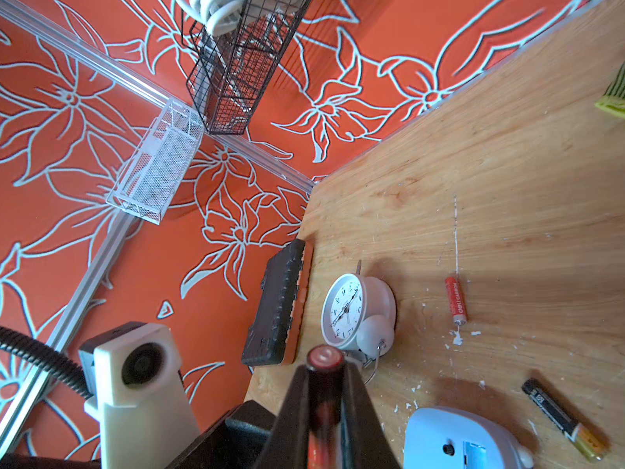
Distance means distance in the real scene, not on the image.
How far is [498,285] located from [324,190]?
564 millimetres

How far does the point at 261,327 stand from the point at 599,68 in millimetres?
646

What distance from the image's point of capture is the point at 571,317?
19.8 cm

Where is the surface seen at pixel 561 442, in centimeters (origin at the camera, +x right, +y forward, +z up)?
(17.8, 18.0, -13.8)

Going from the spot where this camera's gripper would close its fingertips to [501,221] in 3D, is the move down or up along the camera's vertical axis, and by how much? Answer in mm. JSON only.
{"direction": "up", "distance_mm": 62}

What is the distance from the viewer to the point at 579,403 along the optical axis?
0.584ft

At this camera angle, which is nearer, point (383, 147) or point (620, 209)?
point (620, 209)

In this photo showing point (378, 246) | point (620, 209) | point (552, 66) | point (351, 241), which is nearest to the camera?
point (620, 209)

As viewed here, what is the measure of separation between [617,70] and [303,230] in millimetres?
663

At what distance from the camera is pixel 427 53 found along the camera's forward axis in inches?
16.41

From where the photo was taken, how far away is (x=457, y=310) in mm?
270

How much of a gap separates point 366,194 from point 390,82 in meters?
0.205

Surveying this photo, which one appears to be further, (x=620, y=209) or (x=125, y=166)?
(x=125, y=166)

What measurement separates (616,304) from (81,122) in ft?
3.179

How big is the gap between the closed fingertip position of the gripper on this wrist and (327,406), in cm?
2.1

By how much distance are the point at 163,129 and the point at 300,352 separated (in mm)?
576

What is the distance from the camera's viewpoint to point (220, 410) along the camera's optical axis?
71.4cm

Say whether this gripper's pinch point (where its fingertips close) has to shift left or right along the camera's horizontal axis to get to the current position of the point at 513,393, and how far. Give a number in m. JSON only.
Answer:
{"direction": "right", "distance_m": 0.163}

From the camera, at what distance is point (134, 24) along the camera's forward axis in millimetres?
570

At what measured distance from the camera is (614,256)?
188mm

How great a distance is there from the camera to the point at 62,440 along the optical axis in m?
0.571

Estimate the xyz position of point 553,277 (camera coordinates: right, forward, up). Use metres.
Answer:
(0.211, 0.218, -0.035)

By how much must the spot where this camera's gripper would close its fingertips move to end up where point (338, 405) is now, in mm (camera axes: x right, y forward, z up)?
(1, -20, 3)

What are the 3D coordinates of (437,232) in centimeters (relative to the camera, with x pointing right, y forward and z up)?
(17.1, 34.8, 0.3)

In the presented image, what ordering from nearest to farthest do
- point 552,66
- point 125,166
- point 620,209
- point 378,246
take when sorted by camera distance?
point 620,209, point 552,66, point 378,246, point 125,166

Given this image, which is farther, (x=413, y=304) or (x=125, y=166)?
(x=125, y=166)

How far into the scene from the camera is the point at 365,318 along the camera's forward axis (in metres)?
0.335
